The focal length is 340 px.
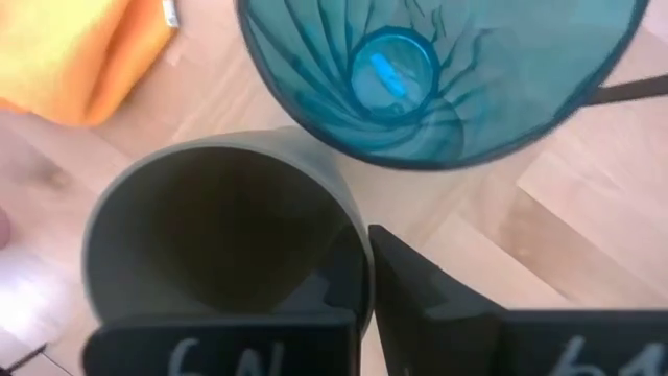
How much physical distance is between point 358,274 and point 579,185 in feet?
0.90

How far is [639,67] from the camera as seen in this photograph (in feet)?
0.82

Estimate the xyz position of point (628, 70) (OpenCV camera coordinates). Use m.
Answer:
(0.221, -0.088, 0.252)

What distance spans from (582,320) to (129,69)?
0.33 metres

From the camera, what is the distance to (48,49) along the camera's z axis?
248mm

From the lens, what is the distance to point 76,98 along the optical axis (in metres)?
0.26

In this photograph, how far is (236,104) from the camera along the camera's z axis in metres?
0.25

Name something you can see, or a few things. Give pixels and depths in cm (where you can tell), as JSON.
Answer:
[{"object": "olive-green cup", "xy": [220, 230]}, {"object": "teal tumbler", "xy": [418, 73], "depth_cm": 22.6}]

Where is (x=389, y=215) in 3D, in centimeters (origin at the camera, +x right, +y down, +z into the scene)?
(4.1, 2.0, 24.5)

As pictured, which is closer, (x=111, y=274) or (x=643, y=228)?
(x=111, y=274)

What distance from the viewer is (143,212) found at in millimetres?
117

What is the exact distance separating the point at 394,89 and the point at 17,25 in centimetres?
28.9

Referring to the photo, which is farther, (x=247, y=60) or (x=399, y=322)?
(x=247, y=60)

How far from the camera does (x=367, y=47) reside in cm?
22.8

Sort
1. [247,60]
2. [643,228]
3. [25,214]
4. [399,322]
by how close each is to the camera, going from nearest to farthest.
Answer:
[399,322]
[247,60]
[643,228]
[25,214]

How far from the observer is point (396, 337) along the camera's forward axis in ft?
0.24

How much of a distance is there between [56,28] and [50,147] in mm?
119

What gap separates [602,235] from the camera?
10.69 inches
